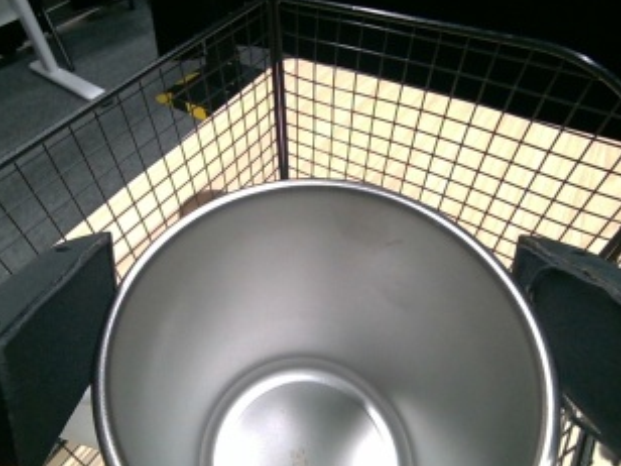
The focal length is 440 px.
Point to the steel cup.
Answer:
(321,333)

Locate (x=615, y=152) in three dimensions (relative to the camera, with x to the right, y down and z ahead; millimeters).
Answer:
(267, -71, 405)

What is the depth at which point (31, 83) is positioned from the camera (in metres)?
1.751

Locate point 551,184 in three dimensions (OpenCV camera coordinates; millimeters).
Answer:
(198, -40, 378)

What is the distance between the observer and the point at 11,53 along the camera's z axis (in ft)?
6.252

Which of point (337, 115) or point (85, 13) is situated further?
point (85, 13)

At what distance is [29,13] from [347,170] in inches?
71.63

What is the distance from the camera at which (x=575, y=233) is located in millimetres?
341

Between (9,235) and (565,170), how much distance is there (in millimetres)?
1293

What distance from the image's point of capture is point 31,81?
1760 mm

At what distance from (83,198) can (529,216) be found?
4.326 feet

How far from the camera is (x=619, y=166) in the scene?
1.288ft

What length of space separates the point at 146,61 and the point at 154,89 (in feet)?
0.997

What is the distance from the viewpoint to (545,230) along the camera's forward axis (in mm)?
342

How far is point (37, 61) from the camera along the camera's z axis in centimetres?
183.1

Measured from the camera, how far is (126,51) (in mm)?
1977

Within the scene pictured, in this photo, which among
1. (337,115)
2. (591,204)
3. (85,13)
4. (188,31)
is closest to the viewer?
(591,204)
